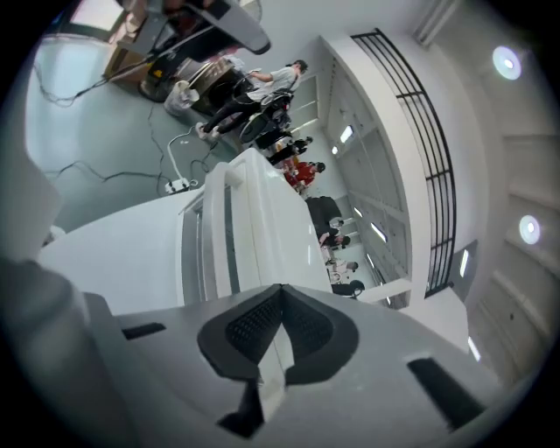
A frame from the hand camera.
When pixel (303, 158) and the oven near (255, 219) are compared by distance to the camera, the closer is the oven near (255, 219).
Pixel (236, 183) has a depth from the camera of 174 mm.
The straight-line distance between pixel (253, 238) and the oven near (255, 219) is 22 mm.
From pixel (236, 183) to pixel (303, 158) it is 6298 mm.
The distance from the camera to pixel (253, 238) is 144 mm.
Along the camera's viewing axis, pixel (244, 180) is 176 mm out.
The vector from pixel (353, 158) to pixel (244, 180) has a length of 5345 mm.
